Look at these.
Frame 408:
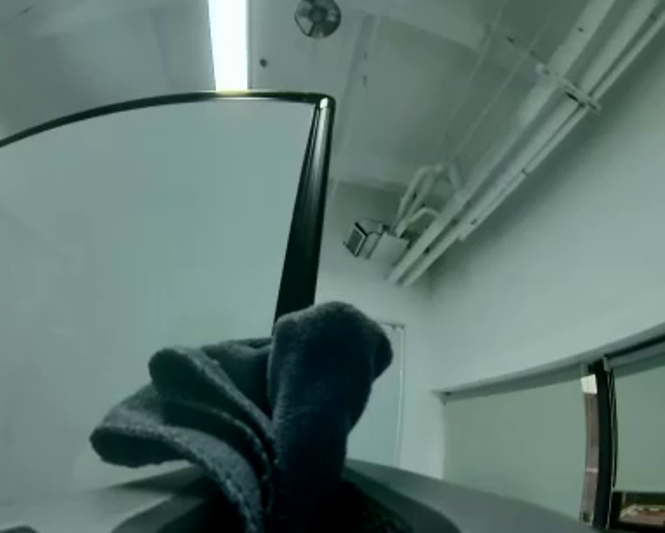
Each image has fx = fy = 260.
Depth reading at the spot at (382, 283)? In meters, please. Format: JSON {"value_m": 2.60}
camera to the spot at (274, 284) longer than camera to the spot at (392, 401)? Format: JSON {"value": false}
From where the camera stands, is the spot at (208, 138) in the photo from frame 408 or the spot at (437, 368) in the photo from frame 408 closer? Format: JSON {"value": "spot at (208, 138) in the photo from frame 408"}
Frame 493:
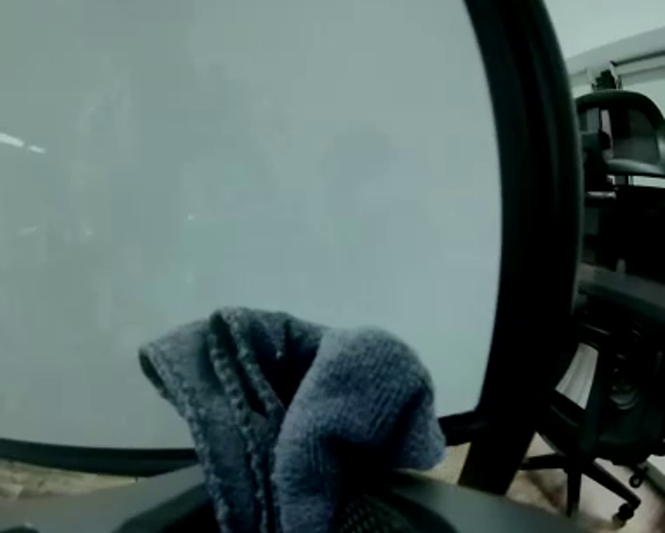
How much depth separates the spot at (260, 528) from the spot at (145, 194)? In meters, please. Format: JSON {"value_m": 0.30}
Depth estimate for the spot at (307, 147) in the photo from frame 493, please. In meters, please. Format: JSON {"value_m": 0.41}
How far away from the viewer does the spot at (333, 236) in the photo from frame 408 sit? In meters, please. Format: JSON {"value_m": 2.71}
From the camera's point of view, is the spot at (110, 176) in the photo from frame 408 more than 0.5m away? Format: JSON {"value": false}
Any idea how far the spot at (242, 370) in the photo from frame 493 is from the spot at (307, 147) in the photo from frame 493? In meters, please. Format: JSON {"value_m": 0.39}
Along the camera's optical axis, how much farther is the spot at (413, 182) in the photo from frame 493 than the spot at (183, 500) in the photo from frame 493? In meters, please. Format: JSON {"value_m": 0.39}
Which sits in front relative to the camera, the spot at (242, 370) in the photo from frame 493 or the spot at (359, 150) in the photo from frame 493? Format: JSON {"value": "spot at (242, 370) in the photo from frame 493"}
